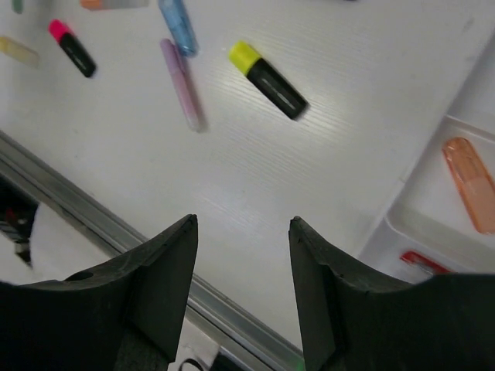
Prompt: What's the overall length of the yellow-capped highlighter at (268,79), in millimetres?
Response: 109

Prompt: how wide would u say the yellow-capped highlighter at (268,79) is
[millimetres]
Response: 28

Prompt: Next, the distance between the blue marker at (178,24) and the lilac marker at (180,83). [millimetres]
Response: 72

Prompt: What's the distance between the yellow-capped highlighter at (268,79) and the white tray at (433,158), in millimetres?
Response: 178

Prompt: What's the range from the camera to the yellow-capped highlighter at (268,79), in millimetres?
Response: 321

